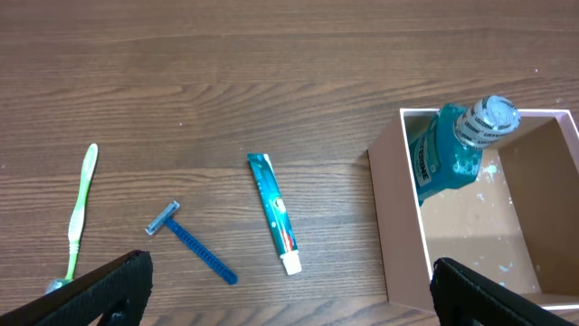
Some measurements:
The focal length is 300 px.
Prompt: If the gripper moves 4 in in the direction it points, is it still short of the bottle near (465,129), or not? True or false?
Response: True

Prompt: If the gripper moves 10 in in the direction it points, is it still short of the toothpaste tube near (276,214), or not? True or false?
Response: False

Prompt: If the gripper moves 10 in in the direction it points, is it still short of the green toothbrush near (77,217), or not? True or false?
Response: False

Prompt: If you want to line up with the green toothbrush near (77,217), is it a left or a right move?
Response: Left

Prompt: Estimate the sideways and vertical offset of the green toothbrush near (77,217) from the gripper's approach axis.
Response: Left by 23.9 cm, down by 12.6 cm

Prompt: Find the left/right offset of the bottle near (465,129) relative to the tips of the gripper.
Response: Right by 13.8 cm

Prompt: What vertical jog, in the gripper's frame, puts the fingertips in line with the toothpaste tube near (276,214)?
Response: Down by 12.2 cm

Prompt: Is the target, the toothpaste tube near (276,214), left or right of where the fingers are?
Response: Left

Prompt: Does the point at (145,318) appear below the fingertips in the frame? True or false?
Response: True

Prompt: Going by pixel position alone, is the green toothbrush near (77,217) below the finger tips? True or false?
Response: False

